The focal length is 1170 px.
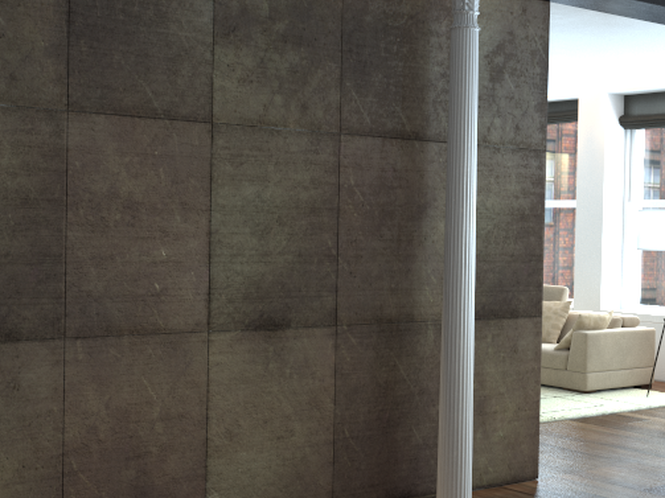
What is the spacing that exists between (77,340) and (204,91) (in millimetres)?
1312

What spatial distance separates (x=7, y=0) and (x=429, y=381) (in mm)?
2979

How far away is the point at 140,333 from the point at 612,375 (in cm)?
640

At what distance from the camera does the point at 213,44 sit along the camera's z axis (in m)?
5.69

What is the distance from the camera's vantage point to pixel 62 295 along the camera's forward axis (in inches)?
208

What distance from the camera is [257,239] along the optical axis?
5.86 m

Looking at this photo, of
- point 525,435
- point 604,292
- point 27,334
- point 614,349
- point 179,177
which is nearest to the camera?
point 27,334

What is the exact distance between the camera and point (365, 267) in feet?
20.5

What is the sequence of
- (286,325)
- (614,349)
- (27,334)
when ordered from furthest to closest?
(614,349), (286,325), (27,334)

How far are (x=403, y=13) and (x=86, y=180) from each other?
6.68 feet

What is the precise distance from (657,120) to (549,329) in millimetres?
2522

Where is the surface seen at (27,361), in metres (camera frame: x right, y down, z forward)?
(-1.32, 0.49, 5.21)

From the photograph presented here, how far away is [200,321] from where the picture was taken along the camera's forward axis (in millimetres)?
5685

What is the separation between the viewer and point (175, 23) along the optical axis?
5.57 m

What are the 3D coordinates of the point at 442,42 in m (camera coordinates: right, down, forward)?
(0.61, -1.15, 6.52)

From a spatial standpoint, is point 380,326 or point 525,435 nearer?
point 380,326

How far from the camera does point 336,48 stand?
240 inches

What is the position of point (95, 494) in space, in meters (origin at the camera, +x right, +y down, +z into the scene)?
(-1.07, 1.11, 5.41)

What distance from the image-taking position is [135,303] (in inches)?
216

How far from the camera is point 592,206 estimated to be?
12461 millimetres

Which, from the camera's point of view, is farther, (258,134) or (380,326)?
(380,326)

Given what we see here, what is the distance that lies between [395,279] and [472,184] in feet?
2.18
